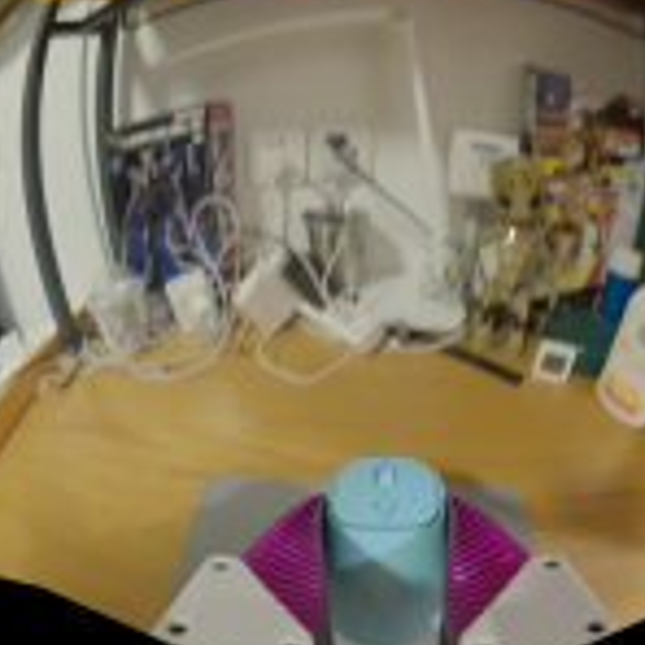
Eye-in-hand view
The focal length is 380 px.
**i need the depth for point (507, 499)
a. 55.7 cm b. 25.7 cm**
b

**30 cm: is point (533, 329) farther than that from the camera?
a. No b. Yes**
b

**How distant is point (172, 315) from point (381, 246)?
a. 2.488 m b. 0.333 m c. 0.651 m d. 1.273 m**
b

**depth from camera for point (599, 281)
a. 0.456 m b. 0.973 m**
a

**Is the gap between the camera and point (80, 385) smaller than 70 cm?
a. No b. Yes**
b

